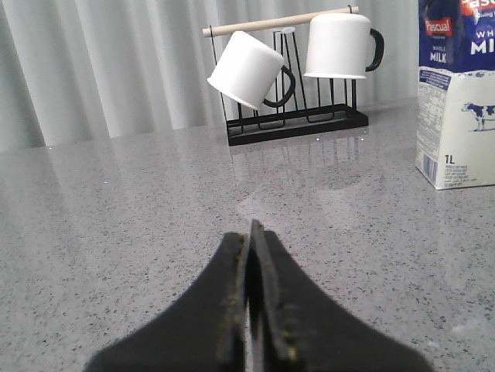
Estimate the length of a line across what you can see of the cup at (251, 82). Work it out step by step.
Physical size ≈ 8.6 cm
Edge pixels: (240, 102), (271, 48)
Size in pixels = √((271 - 240)² + (102 - 48)²) = 62 px
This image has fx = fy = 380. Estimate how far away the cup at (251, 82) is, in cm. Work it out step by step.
Distance from the camera = focal length · physical size / size in pixels = 380 · 8.6 / 62 = 52.7 cm
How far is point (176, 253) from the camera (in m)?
0.32
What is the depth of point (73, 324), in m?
0.25
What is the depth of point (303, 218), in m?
0.35
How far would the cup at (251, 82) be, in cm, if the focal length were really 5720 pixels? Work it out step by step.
Distance from the camera = focal length · physical size / size in pixels = 5720 · 8.6 / 62 = 793.4 cm
